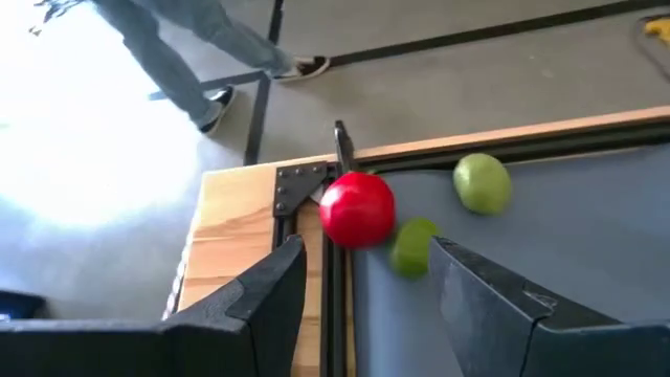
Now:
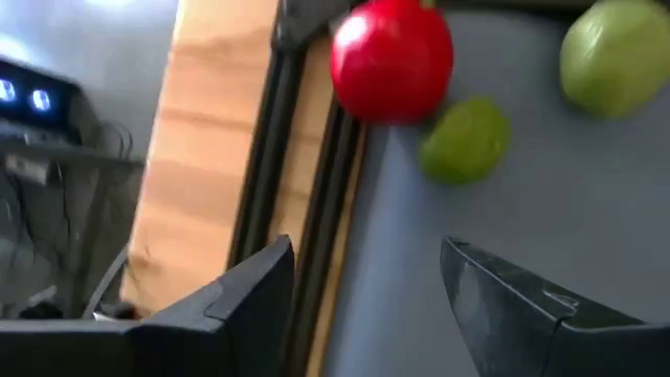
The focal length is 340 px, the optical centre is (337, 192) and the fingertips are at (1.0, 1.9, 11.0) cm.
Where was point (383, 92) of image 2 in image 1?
[358, 224]
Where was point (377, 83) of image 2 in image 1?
[353, 220]
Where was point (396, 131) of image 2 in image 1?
[370, 250]
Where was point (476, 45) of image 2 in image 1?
[406, 190]
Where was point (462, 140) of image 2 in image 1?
[413, 243]
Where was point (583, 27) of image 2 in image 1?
[459, 170]
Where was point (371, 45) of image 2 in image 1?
[345, 200]
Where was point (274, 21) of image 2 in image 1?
[273, 200]
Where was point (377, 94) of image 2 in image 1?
[355, 227]
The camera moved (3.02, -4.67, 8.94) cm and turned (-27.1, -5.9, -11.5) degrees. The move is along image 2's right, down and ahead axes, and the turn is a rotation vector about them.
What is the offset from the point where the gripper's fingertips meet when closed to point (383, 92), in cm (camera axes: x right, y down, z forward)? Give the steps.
Same point in image 1: (358, 224)
Lens distortion: small
Corrected for the turn = (358, 224) rotated by (27.1, 5.9, 11.5) degrees = (406, 65)
Shift in y = 65 - 92 = -27 px
Pixels from centre = 65 - 192 = -127 px
Depth = (focal length * move down - pixels from centre * move ahead) / shift = (340 * (-4.67) - (-127) * 8.94) / (-27) = (-1587.8 - (-1135.38)) / (-27) = -452.42 / (-27) = 16.8 cm
Right of the camera = (x - centre x) * depth / focal length = (383 - 337) * 16.8 / 340 = 2.3 cm
Down from the camera = (y - centre y) * depth / focal length = (92 - 192) * 16.8 / 340 = -4.9 cm
Offset = (right, down, depth) - fingertips = (2.3, -4.9, 16.8) - (1.0, 1.9, 11.0) = (1.3, -6.8, 5.8) cm
Between the fingers? no
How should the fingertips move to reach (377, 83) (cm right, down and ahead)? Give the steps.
Same point in image 1: (353, 220)
Lens distortion: small
Corrected for the turn = (353, 220) rotated by (27.1, 5.9, 11.5) degrees = (402, 59)
Shift in x = 402 - 377 = 25 px
Pixels from centre = 402 - 337 = 65 px
Depth = (focal length * move right - pixels from centre * move ahead) / shift = (340 * 3.02 - 65 * 8.94) / 25 = (1026.8 - 581.1) / 25 = 445.7 / 25 = 17.8 cm
Right of the camera = (x - centre x) * depth / focal length = (377 - 337) * 17.8 / 340 = 2.1 cm
Down from the camera = (y - centre y) * depth / focal length = (83 - 192) * 17.8 / 340 = -5.7 cm
Offset = (right, down, depth) - fingertips = (2.1, -5.7, 17.8) - (1.0, 1.9, 11.0) = (1.1, -7.6, 6.8) cm
Between the fingers? no
